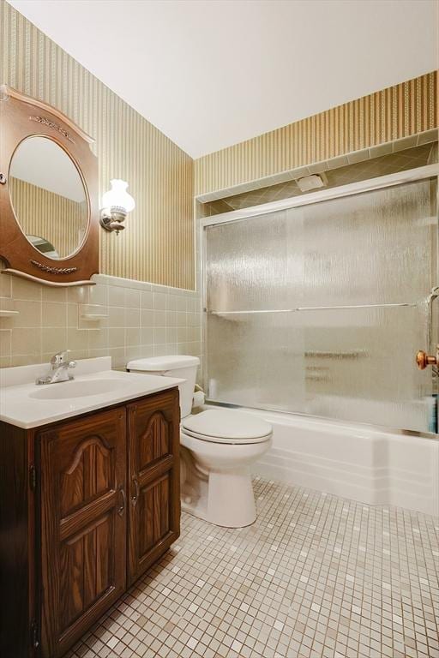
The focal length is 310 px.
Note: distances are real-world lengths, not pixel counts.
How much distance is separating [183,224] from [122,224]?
719 mm

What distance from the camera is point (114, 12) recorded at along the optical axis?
1.35 meters

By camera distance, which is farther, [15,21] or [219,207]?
[219,207]

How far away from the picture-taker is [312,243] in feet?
6.95

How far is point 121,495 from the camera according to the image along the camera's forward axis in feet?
3.41

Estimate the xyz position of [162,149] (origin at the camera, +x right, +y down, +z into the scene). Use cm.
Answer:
(-39, -123, 213)

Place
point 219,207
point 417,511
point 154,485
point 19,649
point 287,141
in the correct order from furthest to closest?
point 219,207 > point 287,141 > point 417,511 > point 154,485 > point 19,649

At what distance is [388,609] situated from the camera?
1079 millimetres

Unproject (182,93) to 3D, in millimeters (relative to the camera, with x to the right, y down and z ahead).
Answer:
(-216, -1360, 1798)

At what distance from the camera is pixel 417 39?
4.82ft

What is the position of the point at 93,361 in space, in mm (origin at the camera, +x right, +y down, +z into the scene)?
(-634, 162, 1569)

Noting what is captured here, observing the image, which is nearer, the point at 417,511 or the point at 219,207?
the point at 417,511

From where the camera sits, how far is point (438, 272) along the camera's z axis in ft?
5.67

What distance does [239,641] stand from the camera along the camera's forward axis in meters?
0.98

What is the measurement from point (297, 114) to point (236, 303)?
1300mm

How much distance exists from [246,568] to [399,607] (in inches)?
21.8

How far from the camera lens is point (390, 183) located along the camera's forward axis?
1.85m

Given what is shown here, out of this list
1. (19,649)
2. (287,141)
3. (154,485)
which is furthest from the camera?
(287,141)

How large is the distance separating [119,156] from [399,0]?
4.82ft

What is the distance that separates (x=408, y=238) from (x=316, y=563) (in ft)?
5.75

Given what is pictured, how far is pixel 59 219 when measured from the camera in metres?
1.44

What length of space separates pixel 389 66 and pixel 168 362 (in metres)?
1.95

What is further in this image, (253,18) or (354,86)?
(354,86)
